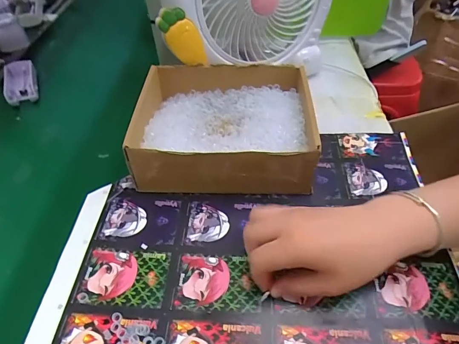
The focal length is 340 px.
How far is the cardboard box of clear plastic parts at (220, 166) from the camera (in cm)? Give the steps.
Endpoints: (123, 140), (320, 138)
Actual size ≈ 25.2 cm
Size in the image = √((320 - 123)² + (140 - 138)²) = 197 px
Depth = focal length × actual size / size in the image = 340 × 25.2 / 197 = 43.5 cm
